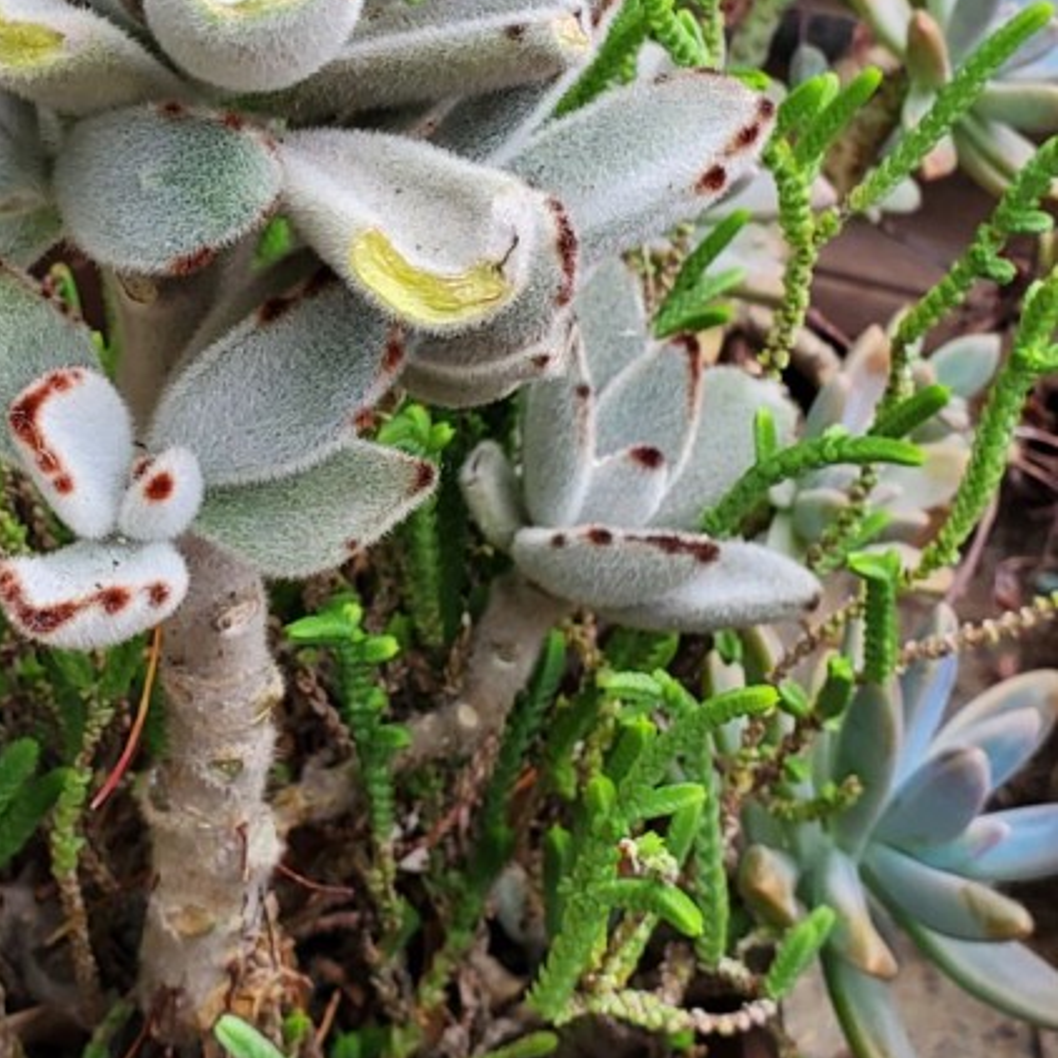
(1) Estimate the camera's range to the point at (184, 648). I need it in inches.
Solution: 14.6 inches.
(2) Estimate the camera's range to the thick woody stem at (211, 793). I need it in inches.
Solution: 15.2 inches.
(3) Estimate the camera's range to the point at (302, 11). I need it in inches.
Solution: 11.7 inches.
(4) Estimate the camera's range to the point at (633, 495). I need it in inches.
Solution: 15.8 inches.
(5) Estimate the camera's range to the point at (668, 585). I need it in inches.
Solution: 15.4 inches.
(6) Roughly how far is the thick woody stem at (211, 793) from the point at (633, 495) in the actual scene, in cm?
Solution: 7.6 centimetres.
